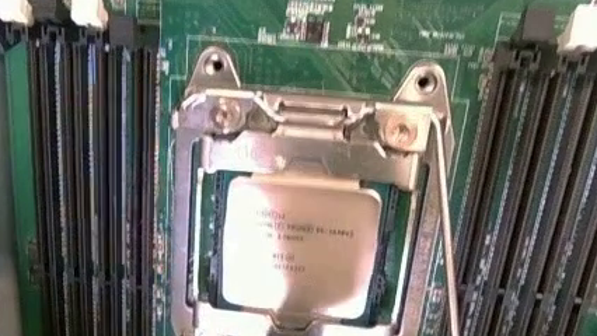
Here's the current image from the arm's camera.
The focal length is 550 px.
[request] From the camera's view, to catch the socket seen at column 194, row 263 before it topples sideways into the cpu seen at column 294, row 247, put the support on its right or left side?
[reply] Right
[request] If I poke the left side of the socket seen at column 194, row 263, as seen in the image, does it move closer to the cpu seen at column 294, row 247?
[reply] Yes
